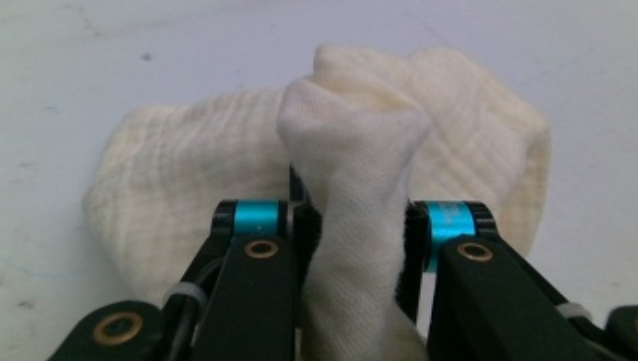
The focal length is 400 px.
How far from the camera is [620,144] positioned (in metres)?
0.256

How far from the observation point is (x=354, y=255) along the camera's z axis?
0.073m

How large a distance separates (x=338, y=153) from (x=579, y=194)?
20.4cm

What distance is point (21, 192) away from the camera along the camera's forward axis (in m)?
0.169

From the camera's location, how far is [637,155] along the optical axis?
0.253m

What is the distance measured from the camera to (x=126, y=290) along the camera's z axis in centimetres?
15.4

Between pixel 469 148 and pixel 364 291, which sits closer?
pixel 364 291

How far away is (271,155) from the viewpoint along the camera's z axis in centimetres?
12.6

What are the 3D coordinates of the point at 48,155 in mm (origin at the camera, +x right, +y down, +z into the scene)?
(-126, -12, 181)

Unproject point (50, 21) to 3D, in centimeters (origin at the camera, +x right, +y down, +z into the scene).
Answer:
(-16.3, -9.7, 23.2)

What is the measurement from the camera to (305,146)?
0.271ft

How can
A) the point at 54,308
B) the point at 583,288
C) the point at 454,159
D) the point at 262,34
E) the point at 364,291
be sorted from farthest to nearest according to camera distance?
1. the point at 262,34
2. the point at 583,288
3. the point at 54,308
4. the point at 454,159
5. the point at 364,291

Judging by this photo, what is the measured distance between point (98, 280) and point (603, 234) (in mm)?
241

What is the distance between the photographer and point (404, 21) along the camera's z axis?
295 mm

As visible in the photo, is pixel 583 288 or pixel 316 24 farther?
pixel 316 24

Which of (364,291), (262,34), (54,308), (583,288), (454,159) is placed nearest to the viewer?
(364,291)

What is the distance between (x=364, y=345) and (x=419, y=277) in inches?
0.84

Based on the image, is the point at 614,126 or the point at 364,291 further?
the point at 614,126

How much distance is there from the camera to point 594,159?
0.802 ft

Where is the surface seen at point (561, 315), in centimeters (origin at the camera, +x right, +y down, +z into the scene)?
(3.4, 1.9, 5.8)

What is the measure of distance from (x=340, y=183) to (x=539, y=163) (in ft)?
0.350

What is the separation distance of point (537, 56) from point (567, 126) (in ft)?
0.236

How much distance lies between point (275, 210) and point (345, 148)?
2.2 cm
